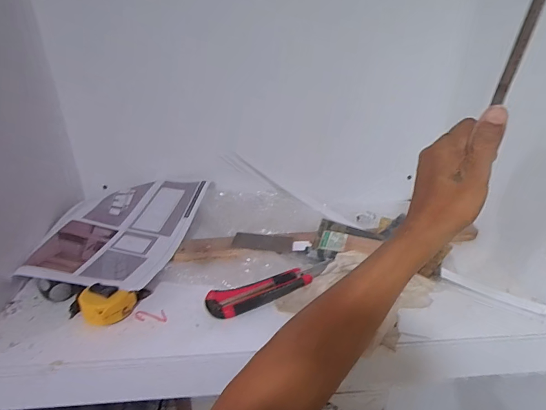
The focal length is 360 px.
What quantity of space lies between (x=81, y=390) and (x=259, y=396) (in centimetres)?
22.6

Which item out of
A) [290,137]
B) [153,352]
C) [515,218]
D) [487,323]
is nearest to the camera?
[153,352]

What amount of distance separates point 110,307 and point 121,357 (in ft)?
0.211

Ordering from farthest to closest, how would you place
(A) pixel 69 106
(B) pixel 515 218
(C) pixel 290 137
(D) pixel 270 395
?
(C) pixel 290 137, (A) pixel 69 106, (B) pixel 515 218, (D) pixel 270 395

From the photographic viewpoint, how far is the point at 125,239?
55.8 centimetres

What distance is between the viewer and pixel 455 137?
341 millimetres

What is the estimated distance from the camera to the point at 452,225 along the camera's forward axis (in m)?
0.338

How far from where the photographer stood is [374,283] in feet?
1.109

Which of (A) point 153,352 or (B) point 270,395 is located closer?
(B) point 270,395

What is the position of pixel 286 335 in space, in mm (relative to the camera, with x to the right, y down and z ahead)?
(13, 126, 340)

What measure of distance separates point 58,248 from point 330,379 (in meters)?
0.426

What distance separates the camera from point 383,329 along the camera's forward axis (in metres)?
0.406

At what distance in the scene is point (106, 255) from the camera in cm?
52.4

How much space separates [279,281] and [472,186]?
25.4 cm

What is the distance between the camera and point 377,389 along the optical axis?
1.103 metres

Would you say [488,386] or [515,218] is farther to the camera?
[488,386]

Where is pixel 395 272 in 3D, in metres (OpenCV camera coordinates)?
(0.118, 0.065, 0.341)

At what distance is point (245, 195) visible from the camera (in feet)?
2.343

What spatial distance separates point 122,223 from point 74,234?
0.071m

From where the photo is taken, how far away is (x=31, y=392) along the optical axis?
38.8 centimetres

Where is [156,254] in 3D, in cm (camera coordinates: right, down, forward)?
(-17.3, 7.5, 53.4)

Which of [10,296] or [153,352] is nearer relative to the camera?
[153,352]

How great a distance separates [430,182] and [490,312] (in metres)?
0.241
